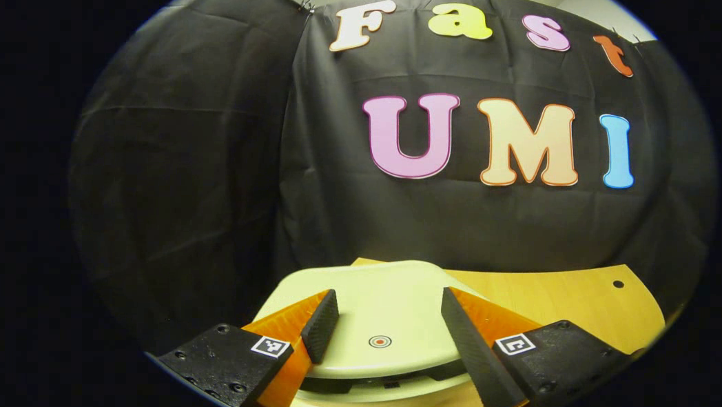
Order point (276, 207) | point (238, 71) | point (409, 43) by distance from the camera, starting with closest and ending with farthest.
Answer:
point (238, 71) → point (409, 43) → point (276, 207)

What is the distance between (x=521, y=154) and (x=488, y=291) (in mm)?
469

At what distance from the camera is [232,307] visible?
567 millimetres

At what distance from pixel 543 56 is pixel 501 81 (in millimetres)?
240

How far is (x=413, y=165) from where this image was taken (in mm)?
646

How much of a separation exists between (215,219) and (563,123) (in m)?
1.097

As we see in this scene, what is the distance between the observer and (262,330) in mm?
83

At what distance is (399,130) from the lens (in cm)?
63.4

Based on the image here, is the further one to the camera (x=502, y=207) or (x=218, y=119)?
(x=502, y=207)

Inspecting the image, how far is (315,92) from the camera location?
0.720 meters

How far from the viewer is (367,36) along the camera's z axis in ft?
1.901

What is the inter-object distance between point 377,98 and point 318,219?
55.9 centimetres

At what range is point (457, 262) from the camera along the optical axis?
2.234ft

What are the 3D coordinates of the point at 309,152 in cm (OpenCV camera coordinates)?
(-19.9, -21.4, 79.0)

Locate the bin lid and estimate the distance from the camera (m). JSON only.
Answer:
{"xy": [376, 316], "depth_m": 0.152}

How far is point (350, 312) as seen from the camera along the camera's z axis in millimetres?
161

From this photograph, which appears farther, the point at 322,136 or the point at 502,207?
the point at 322,136

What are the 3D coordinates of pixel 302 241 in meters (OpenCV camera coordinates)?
(-0.258, 0.188, 0.910)
